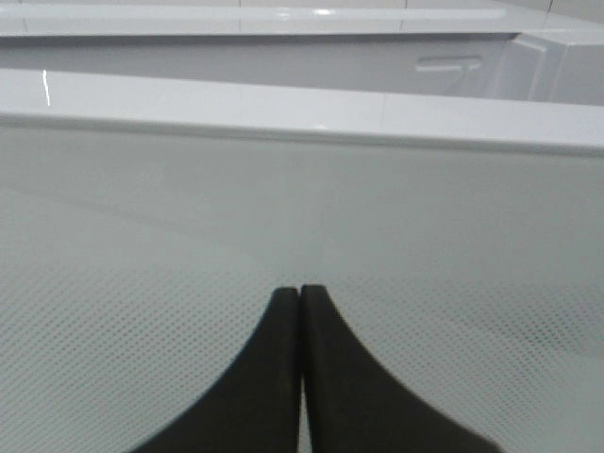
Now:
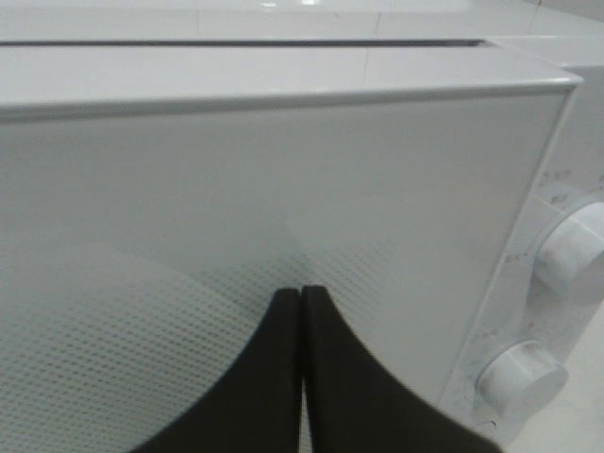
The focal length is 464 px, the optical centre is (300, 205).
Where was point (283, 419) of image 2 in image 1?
on the gripper
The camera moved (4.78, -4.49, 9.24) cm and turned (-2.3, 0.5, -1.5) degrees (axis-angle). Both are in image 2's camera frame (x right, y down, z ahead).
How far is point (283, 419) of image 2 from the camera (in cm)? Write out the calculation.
Same point in image 1: it moves with the camera, so can't triangulate
Estimated depth: about 6.6 cm
